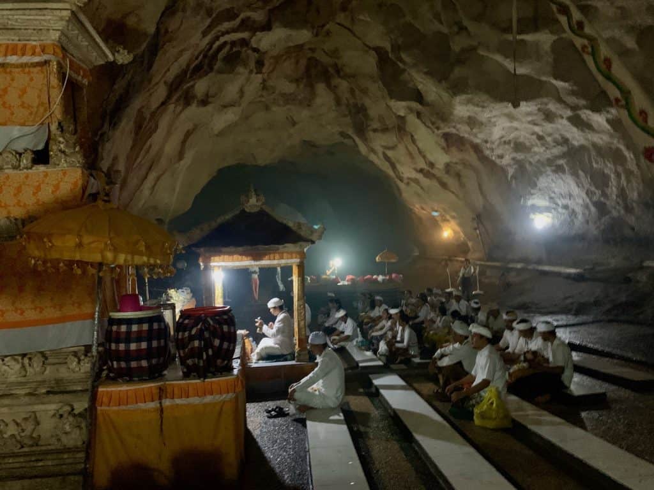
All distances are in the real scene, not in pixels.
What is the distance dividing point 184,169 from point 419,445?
12.4 m

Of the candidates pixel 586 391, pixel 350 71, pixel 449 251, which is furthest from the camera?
pixel 449 251

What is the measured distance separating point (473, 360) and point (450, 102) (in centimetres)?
902

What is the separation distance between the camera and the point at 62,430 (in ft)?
15.5

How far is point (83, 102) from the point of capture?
5.71 meters

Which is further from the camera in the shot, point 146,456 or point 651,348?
point 651,348

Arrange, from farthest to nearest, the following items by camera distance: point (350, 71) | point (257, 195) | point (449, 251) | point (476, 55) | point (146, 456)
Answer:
point (449, 251)
point (350, 71)
point (476, 55)
point (257, 195)
point (146, 456)

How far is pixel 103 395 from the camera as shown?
479cm

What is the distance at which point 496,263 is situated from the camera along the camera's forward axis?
18547 millimetres

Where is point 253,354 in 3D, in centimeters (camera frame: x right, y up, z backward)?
(-160, -240, -984)

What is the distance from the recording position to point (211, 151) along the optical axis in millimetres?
17625

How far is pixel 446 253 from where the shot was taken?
23250 mm

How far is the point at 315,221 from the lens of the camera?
27844 millimetres

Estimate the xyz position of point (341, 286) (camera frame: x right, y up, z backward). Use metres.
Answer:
(0.60, -1.75, -18.78)

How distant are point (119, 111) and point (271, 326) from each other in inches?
233

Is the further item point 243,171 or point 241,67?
point 243,171

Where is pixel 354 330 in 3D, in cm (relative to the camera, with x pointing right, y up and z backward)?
(77, -238, -1245)

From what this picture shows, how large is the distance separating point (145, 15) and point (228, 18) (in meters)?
3.78

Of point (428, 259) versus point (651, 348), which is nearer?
point (651, 348)

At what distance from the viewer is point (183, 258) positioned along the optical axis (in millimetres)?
17375

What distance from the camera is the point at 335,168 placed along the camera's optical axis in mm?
25734

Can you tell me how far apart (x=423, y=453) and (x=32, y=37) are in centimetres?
670

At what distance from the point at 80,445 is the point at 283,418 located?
340cm
